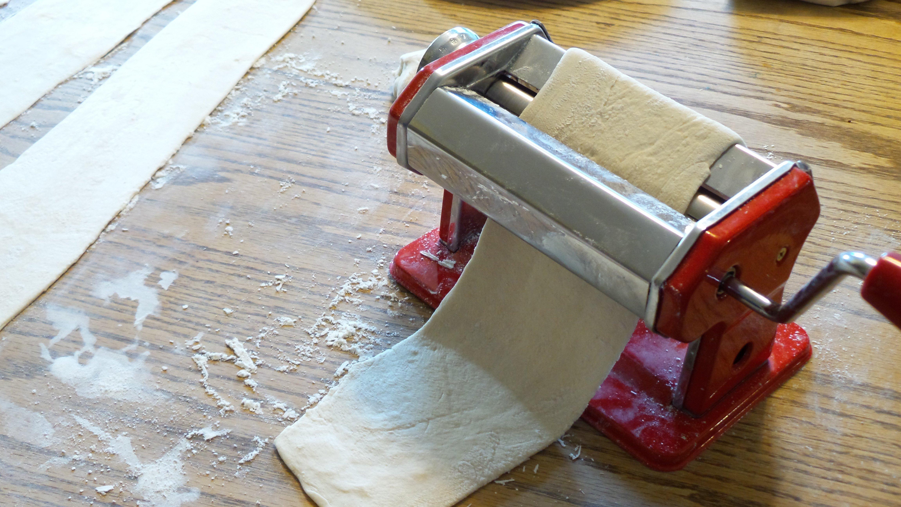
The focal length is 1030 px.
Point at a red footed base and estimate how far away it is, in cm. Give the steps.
Pixel: (631, 376)
Opposite edges: (389, 268), (739, 416)
Size in the image = sqrt((739 - 389)^2 + (416 - 268)^2) = 380 px
True size: about 22.2 cm
Depth = focal length * true size / size in the image = 1030 * 22.2 / 380 = 60.2 cm
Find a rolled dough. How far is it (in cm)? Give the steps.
Pixel: (628, 127)
Opposite edges: (545, 84), (709, 169)
Size in the image = sqrt((709 - 545)^2 + (169 - 84)^2) = 185 px
True size: about 9.9 cm
Depth = focal length * true size / size in the image = 1030 * 9.9 / 185 = 55.1 cm
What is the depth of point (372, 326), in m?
0.656
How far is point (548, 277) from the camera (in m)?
0.598
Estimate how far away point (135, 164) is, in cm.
76.8
